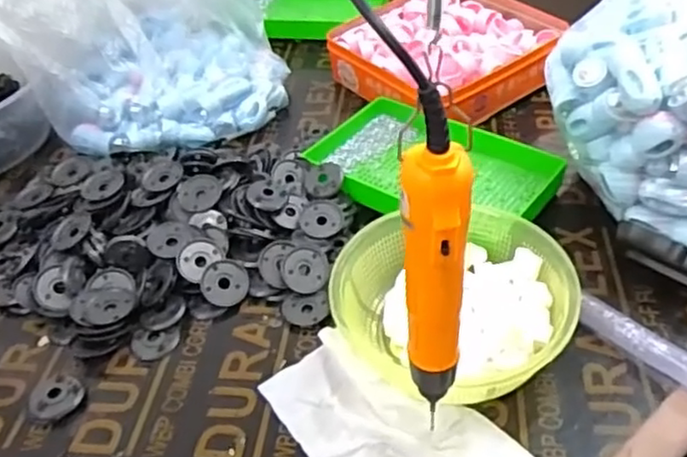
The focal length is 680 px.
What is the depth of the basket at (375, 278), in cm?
56.3
